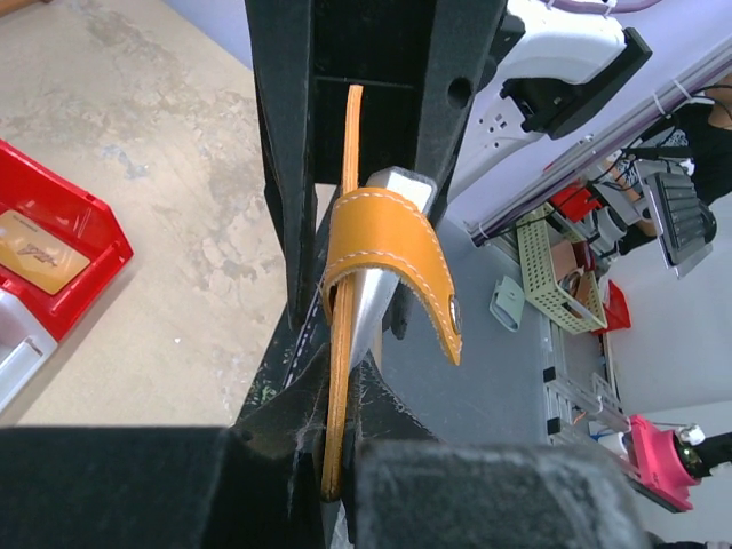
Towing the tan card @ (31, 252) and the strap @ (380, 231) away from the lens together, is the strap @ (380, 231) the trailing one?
Yes
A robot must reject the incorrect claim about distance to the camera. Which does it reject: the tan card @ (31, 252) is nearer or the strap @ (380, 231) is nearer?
The tan card is nearer
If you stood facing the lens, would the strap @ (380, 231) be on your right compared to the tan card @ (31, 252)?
No
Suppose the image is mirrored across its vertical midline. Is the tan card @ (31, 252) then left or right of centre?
Right
